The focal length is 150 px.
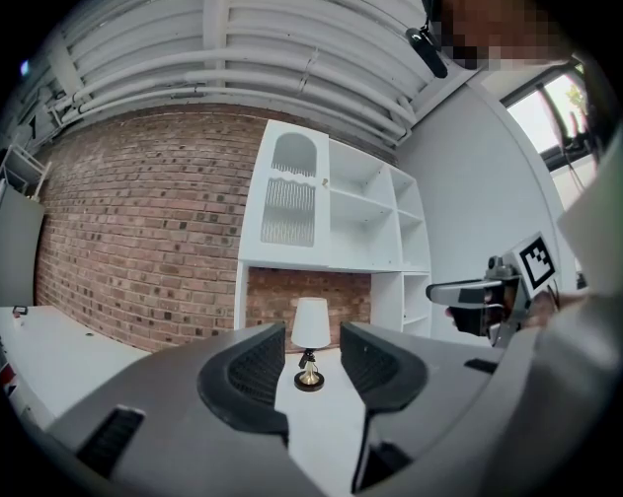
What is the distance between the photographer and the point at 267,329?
0.314 ft

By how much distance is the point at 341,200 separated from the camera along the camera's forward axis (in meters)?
0.674

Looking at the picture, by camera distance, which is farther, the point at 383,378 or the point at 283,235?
the point at 283,235

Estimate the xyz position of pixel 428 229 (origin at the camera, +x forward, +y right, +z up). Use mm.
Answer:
(1070, 993, 163)

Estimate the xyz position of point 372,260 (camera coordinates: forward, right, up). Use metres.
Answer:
(0.836, 0.358, -0.072)

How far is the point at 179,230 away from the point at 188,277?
10.03 inches

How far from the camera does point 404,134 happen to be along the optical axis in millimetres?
1075

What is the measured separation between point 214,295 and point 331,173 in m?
0.975

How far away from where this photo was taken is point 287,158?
0.543m

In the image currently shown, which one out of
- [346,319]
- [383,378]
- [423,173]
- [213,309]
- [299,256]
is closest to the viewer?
[383,378]

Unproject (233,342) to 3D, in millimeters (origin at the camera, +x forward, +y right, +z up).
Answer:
(71, -44, -54)

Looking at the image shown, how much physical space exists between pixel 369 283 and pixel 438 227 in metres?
0.760

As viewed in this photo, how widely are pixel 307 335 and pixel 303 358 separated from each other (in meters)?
0.119

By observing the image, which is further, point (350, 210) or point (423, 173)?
point (423, 173)

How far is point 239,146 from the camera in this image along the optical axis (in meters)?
0.819

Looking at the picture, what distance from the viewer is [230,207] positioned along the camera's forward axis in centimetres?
74.1

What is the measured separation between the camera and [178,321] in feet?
1.801

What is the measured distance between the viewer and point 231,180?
76.6cm

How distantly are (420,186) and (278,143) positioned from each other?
1.312 metres

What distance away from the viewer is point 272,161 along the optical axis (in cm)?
51.5

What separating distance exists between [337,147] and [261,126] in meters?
0.666

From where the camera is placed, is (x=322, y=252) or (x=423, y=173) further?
(x=423, y=173)

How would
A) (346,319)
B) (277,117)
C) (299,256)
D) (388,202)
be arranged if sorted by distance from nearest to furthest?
1. (299,256)
2. (388,202)
3. (346,319)
4. (277,117)
